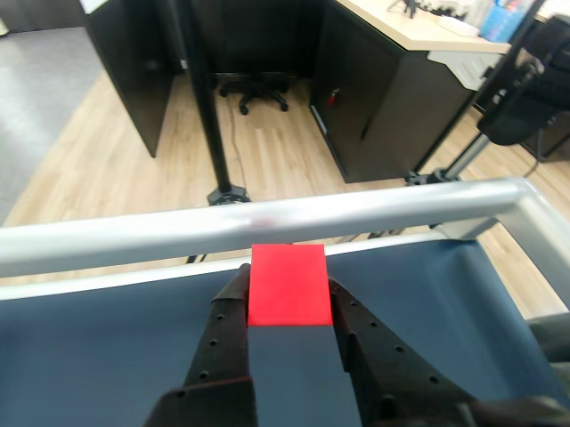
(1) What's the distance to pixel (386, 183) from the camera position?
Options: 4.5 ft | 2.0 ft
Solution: 4.5 ft
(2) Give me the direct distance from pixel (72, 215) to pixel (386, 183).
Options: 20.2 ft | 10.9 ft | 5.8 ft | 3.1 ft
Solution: 5.8 ft
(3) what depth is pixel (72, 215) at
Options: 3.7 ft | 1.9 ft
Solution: 3.7 ft
